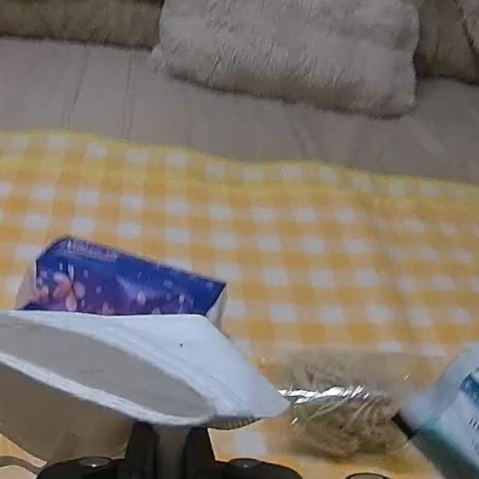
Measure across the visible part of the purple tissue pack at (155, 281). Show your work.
Real size ≈ 11.8 cm
Edge pixels: (31, 271), (225, 288)
Apparent size = √((225 - 31)² + (288 - 271)²) = 195 px
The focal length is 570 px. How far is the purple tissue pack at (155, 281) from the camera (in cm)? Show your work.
Depth = focal length · real size / apparent size = 570 · 11.8 / 195 = 34.5 cm
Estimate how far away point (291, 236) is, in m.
0.465
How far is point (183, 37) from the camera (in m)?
0.652
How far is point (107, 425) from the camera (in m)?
0.126
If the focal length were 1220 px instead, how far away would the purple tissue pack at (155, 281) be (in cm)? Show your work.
Depth = focal length · real size / apparent size = 1220 · 11.8 / 195 = 73.8 cm
